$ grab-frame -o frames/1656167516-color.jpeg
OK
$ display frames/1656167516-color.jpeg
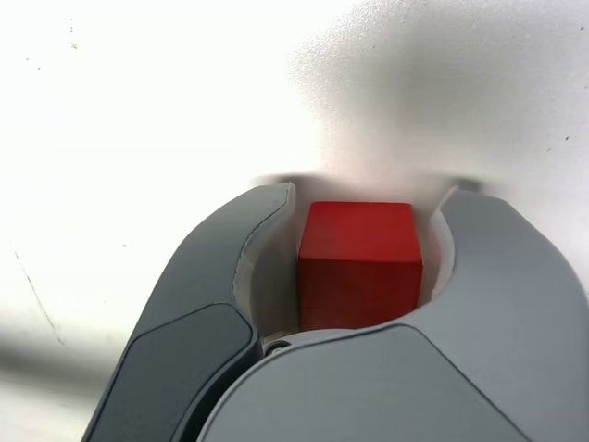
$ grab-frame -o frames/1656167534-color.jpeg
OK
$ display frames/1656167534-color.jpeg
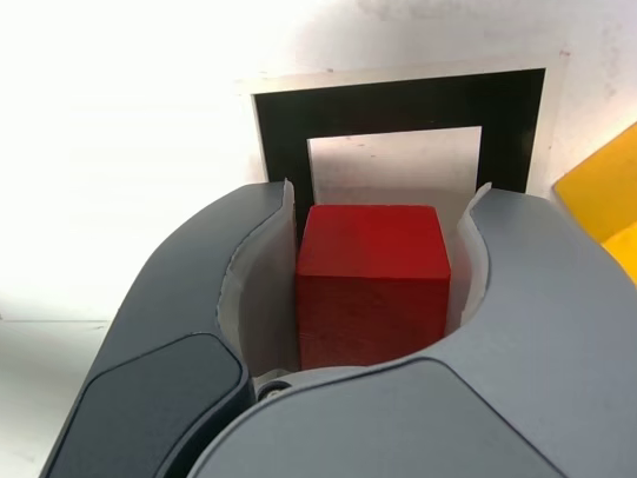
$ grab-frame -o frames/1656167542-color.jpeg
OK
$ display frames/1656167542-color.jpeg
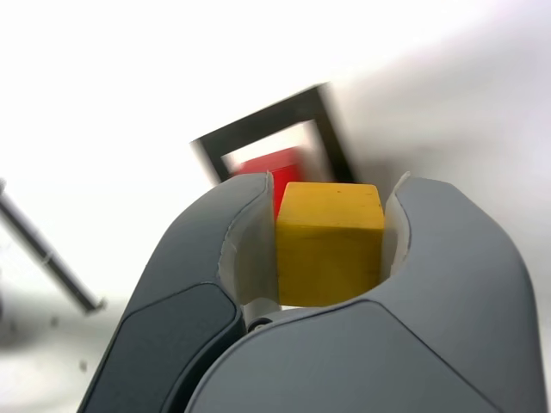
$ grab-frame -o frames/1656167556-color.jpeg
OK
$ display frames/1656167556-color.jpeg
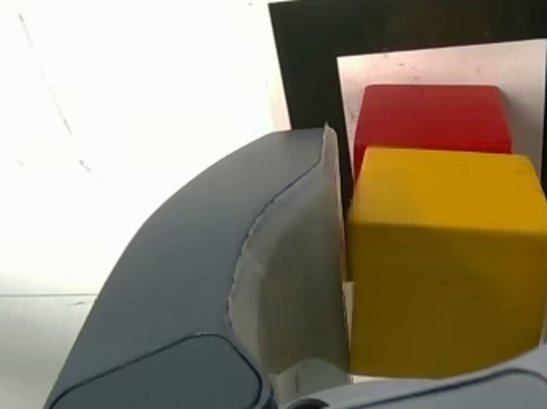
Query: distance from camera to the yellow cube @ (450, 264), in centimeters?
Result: roughly 11.5 centimetres
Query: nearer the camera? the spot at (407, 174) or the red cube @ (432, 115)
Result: the spot at (407, 174)
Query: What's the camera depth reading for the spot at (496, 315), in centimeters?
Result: roughly 11.6 centimetres
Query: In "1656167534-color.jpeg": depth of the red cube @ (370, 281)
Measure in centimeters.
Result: roughly 11.6 centimetres
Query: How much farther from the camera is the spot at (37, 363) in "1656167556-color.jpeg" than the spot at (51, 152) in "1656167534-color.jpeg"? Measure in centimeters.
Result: 11.8 centimetres
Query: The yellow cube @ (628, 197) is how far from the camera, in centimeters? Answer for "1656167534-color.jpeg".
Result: roughly 14.4 centimetres
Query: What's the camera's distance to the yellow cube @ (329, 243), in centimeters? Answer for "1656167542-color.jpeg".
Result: roughly 11.7 centimetres
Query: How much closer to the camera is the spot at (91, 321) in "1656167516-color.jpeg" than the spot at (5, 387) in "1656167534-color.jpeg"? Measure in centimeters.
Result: 5.6 centimetres
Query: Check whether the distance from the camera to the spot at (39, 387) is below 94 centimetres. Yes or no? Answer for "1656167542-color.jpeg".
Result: yes
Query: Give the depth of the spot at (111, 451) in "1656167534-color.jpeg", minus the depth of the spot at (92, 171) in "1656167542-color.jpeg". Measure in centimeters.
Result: -19.6 centimetres
